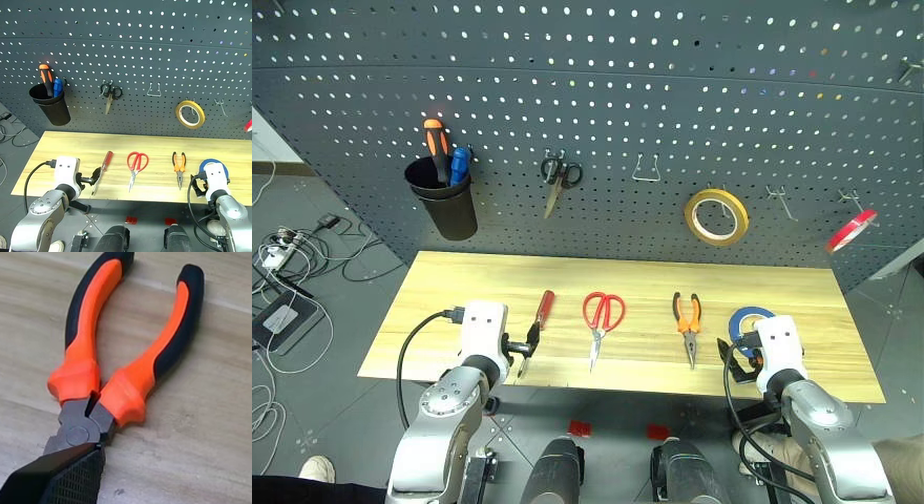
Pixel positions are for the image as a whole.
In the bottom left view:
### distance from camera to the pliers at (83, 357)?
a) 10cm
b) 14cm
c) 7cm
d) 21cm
d

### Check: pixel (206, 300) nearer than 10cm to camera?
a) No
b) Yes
a

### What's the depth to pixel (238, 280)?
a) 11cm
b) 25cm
b

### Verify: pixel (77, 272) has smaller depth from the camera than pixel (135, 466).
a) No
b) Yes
a

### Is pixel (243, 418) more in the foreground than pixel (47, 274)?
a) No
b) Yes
b

